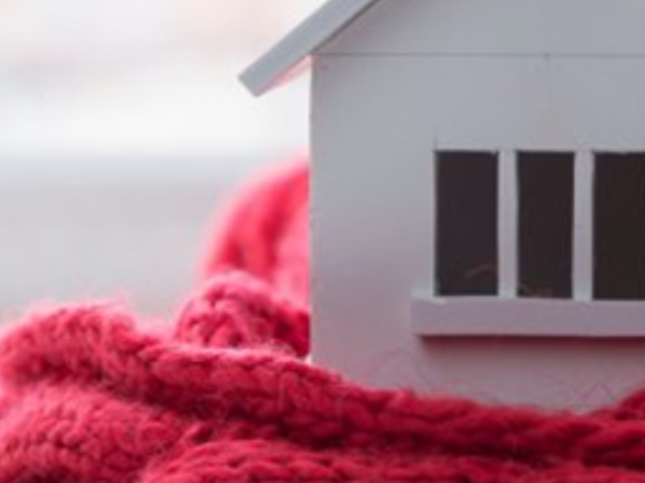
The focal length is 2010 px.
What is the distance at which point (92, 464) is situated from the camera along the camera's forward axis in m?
0.45

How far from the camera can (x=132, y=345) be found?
453mm

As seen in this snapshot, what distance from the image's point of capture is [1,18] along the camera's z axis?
3.76 ft

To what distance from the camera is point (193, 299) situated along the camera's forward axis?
19.4 inches

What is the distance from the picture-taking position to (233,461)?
419 millimetres

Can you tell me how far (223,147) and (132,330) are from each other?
2.24 feet

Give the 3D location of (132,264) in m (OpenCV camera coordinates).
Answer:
(-0.10, 0.01, 1.09)

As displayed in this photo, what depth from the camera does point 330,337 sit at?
0.45 metres

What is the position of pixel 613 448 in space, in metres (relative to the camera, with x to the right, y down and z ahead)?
(0.06, 0.04, 0.41)

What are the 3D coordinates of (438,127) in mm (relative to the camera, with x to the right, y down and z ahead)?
(26, -25, 449)

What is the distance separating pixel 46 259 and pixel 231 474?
0.70 meters

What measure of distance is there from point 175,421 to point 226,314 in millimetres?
44

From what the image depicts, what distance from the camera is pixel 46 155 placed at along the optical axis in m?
1.11

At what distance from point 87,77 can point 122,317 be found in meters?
0.70

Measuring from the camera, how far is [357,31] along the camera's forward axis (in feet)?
1.47

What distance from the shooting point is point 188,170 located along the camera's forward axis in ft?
3.60
